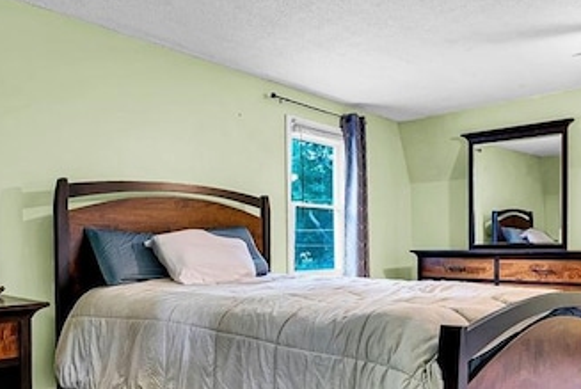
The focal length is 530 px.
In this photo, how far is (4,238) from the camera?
2677mm

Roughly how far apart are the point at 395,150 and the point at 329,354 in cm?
448

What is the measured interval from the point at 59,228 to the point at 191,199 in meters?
0.95

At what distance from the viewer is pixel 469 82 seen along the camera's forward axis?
14.8 ft

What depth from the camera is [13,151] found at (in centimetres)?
274

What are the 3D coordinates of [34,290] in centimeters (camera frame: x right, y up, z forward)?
(-141, -53, 278)

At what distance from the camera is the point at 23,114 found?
2.80m

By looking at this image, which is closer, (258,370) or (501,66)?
(258,370)

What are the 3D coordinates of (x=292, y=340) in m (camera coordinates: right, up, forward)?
(0.00, -0.47, 1.67)

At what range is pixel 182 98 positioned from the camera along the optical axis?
366 cm

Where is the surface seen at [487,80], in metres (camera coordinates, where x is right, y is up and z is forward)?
(1.59, 0.91, 4.48)

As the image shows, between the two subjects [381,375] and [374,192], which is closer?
[381,375]

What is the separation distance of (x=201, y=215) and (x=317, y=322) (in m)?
2.04

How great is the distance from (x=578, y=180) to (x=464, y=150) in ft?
3.45

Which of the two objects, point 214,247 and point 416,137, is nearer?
point 214,247

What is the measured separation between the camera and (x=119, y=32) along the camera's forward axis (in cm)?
330

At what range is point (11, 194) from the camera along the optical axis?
272cm

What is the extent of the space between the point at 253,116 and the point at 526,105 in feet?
8.65

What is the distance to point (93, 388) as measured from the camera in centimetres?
237

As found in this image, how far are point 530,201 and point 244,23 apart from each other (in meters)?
3.24

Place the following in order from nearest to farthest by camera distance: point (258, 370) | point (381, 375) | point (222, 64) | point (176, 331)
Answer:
1. point (381, 375)
2. point (258, 370)
3. point (176, 331)
4. point (222, 64)

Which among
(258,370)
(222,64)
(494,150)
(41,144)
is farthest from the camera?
(494,150)

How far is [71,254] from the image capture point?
283 cm
